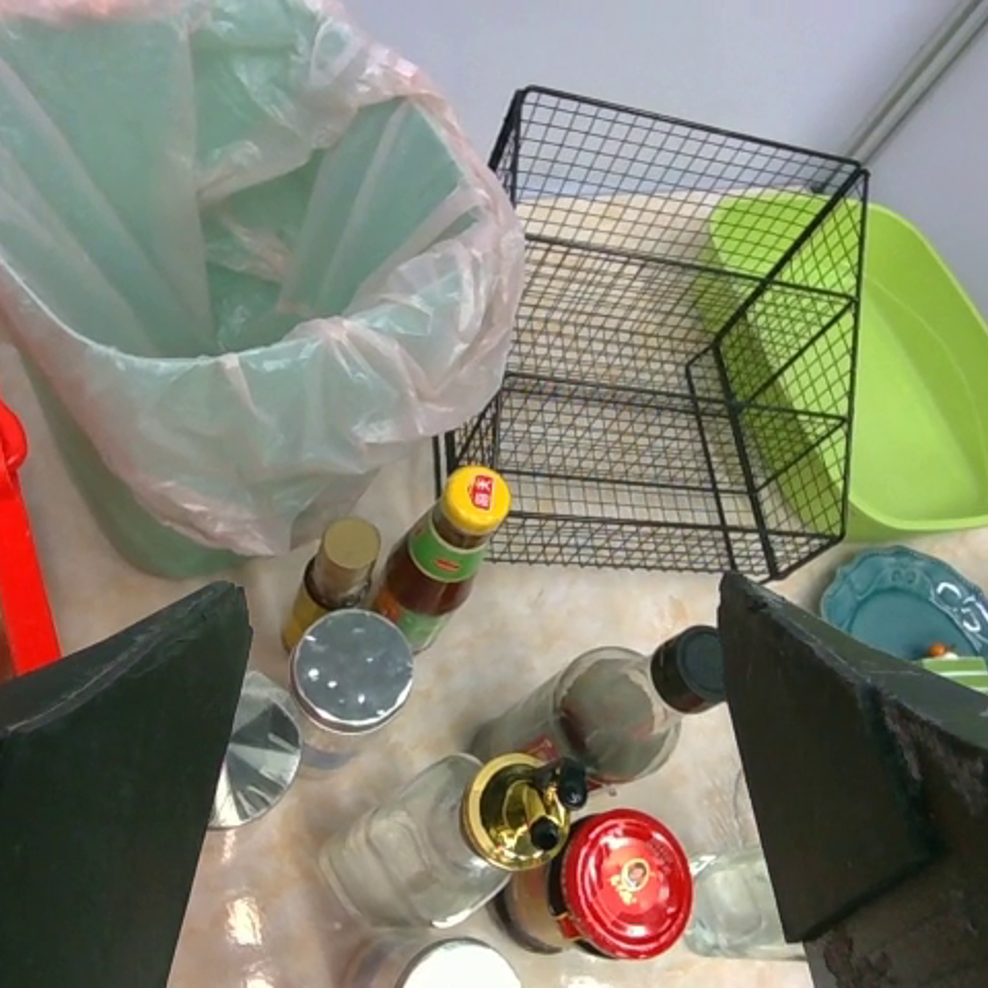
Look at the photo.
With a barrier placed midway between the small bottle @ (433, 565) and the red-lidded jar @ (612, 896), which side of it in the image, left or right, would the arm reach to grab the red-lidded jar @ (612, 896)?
right
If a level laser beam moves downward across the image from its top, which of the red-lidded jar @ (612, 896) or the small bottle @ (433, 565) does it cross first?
the small bottle
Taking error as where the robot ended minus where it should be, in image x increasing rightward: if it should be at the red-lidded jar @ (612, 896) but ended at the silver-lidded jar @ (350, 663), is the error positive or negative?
negative
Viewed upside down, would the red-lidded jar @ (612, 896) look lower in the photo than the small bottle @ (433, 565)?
no
